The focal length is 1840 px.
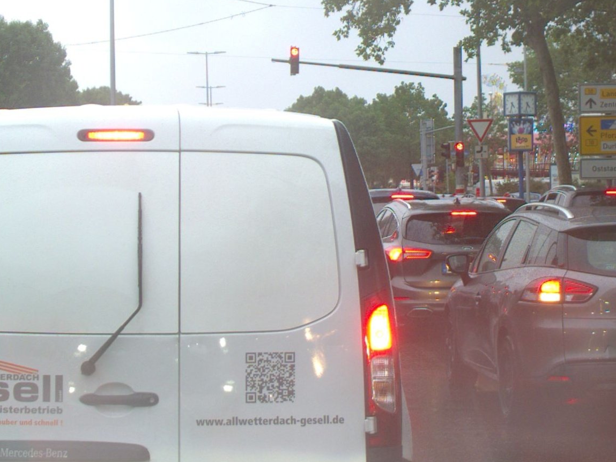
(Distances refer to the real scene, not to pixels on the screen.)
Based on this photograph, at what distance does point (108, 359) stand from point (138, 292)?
22cm

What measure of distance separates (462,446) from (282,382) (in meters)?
0.58

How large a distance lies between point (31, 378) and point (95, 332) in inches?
9.4

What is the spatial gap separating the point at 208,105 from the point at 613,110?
128 feet

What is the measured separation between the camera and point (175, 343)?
549 centimetres

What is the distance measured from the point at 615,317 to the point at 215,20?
650 cm

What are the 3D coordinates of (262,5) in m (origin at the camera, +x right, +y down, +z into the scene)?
(-0.14, -0.67, 5.48)

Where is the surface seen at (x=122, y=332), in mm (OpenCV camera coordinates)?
(-554, 301, 5474)

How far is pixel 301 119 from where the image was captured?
553 cm

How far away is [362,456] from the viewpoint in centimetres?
552

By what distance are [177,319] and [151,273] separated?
0.16m

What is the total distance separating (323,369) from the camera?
5.54 meters

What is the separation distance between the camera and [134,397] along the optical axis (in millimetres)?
5473

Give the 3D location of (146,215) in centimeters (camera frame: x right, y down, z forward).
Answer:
(-49, -5, 550)

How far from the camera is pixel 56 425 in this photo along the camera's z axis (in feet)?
17.9

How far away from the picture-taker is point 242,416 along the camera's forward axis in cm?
551

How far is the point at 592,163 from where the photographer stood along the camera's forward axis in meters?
43.7

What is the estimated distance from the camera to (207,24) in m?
5.49
